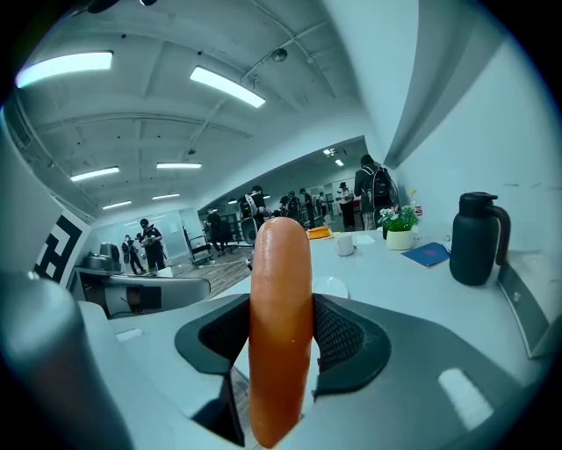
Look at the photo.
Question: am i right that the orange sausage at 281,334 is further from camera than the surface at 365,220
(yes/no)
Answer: No.

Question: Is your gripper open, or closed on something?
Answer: Closed on something

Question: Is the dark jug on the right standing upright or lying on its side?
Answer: Standing upright

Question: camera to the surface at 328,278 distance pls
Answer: 1.3 feet.

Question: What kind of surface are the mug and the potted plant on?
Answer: A white tabletop

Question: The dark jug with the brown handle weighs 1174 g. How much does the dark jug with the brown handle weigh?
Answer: The dark jug weighs 1174 g.

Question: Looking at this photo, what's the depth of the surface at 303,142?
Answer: 8.7 feet.

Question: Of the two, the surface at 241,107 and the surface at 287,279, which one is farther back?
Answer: The surface at 241,107.

